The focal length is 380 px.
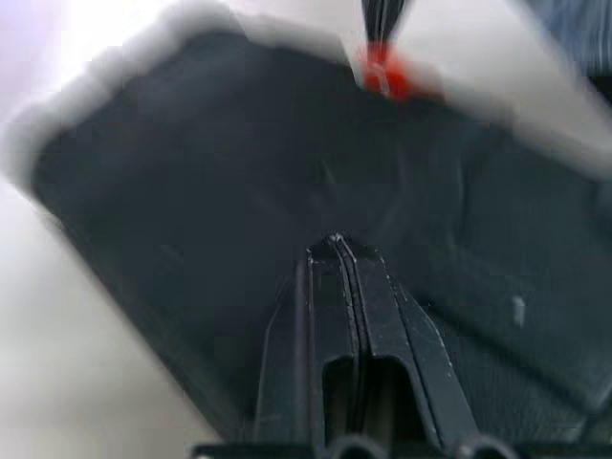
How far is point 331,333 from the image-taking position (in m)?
0.061

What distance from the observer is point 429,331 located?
2.55 inches

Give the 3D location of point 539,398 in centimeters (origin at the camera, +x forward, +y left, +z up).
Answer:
(8.0, -5.0, -3.6)

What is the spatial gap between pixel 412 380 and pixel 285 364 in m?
0.020

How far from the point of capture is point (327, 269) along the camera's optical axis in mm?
74

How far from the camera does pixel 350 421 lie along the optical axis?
0.198 ft

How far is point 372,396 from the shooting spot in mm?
61

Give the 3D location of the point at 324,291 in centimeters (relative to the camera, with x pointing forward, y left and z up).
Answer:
(6.9, -0.3, -1.1)

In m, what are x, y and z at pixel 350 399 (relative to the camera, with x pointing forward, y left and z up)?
(0.061, -0.007, -0.027)

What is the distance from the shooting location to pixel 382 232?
0.111 meters

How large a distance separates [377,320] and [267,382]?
0.021 metres

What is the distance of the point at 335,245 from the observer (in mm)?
85

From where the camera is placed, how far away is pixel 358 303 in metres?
0.067

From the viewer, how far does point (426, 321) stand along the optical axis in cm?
6.6
